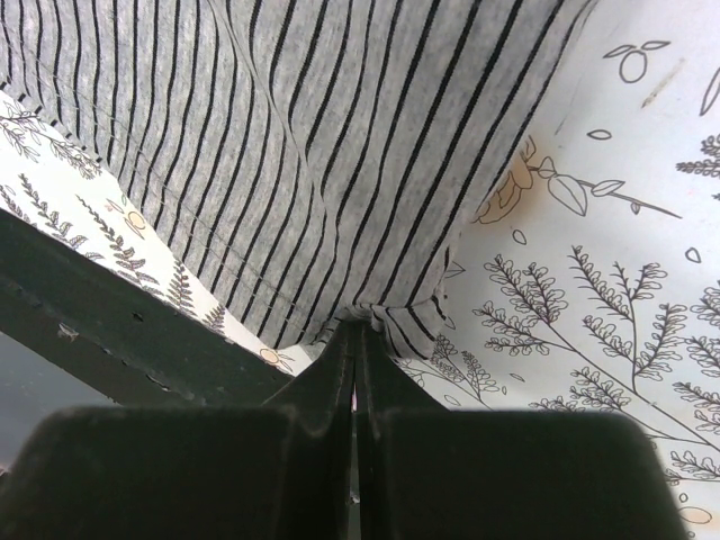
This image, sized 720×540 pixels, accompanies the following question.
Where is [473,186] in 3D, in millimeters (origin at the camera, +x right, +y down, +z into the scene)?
(27, -21, 106)

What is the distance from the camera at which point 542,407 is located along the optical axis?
5.61 inches

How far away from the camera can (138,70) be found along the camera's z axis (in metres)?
0.125

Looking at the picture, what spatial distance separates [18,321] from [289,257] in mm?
217

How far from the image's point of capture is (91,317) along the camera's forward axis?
0.223 m

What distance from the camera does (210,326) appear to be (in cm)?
18.7

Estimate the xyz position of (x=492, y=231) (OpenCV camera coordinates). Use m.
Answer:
(0.034, -0.011, 0.114)

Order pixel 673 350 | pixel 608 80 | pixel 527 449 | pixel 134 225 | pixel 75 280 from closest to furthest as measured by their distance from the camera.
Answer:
1. pixel 527 449
2. pixel 608 80
3. pixel 673 350
4. pixel 134 225
5. pixel 75 280

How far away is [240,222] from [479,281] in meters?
0.077

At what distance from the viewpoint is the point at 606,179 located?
0.096 metres

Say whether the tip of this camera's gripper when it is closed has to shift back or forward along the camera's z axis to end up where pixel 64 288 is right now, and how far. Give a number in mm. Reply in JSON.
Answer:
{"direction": "forward", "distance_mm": 67}

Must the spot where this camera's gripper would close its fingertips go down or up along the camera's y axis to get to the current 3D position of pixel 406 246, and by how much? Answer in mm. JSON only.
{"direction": "up", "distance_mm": 27}

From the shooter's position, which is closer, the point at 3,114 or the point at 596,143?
the point at 596,143

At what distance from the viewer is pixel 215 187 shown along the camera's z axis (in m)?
0.138

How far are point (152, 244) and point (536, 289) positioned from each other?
138 mm

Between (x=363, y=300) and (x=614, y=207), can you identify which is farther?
(x=363, y=300)

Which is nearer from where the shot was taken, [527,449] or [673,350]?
[527,449]

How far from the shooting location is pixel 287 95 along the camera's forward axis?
11.1 centimetres

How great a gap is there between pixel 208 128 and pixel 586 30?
9.8 cm

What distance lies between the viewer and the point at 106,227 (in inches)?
6.86

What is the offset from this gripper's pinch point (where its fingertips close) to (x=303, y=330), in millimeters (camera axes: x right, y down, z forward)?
(-19, 0, 6)

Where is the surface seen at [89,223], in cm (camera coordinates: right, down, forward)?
(-10.9, -2.1, 17.7)

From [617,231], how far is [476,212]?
3.2cm

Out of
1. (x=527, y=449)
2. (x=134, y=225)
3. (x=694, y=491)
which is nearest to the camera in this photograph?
(x=527, y=449)

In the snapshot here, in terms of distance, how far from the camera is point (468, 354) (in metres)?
0.141

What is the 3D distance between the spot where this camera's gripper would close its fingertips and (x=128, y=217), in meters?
0.096

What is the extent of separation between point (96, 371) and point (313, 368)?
217mm
